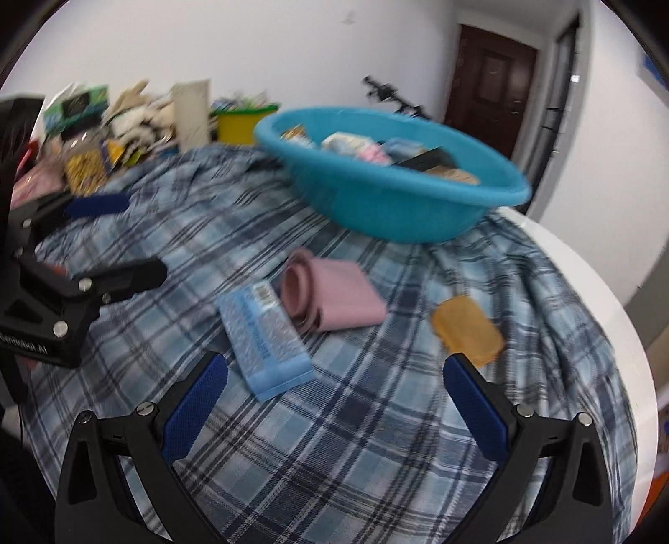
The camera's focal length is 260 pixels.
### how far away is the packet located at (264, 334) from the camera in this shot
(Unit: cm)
15.4

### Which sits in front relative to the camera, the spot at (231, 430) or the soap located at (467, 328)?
spot at (231, 430)

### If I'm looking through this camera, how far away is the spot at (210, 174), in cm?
33.5

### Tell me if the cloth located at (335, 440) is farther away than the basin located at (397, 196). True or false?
false

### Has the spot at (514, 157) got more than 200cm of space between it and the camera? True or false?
true

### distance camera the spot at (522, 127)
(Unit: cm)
239.6

